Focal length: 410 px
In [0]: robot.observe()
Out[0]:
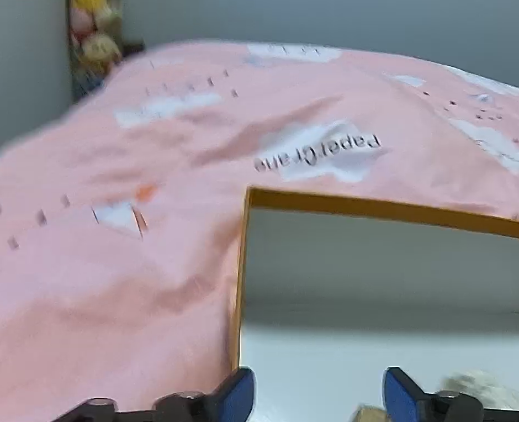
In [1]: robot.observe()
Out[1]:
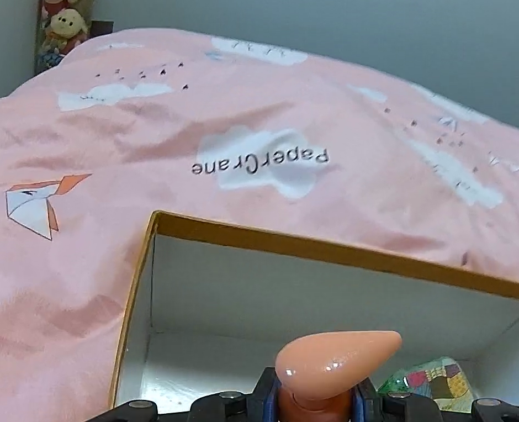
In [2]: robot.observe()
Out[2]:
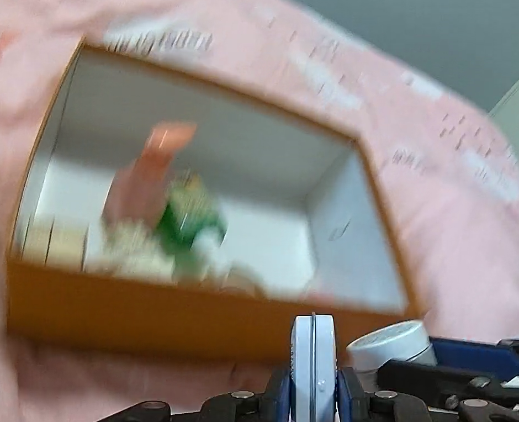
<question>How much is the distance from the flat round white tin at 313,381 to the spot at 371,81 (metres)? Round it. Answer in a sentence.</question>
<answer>That's roughly 1.0 m.</answer>
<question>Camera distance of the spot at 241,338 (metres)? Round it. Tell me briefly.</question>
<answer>About 0.3 m.</answer>
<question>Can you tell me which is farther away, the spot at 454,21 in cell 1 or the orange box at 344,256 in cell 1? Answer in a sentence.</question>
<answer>I think the spot at 454,21 in cell 1.</answer>
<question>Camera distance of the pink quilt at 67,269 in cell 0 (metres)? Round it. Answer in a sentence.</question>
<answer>Its depth is about 0.3 m.</answer>
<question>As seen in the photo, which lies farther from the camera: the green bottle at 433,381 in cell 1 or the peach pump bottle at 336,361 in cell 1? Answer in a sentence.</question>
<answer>I think the green bottle.</answer>
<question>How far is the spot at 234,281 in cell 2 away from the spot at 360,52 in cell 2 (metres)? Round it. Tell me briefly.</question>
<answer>Close to 1.0 m.</answer>
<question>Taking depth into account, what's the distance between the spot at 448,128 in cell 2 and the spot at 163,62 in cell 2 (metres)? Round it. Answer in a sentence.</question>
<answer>It's about 0.9 m.</answer>
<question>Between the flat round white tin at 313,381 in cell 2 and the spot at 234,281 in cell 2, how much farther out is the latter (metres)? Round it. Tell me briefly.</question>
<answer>Roughly 0.2 m.</answer>
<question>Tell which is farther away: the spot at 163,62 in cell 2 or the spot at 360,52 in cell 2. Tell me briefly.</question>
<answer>The spot at 360,52 in cell 2.</answer>
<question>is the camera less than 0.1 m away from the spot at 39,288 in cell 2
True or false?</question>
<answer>false</answer>
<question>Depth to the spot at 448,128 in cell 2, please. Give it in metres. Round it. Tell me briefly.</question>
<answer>Around 1.0 m.</answer>
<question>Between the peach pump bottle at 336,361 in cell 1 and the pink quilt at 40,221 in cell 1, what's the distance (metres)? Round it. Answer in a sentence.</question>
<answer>I get 0.3 m.</answer>
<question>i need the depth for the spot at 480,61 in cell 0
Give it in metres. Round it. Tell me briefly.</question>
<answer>1.8 m from the camera.</answer>
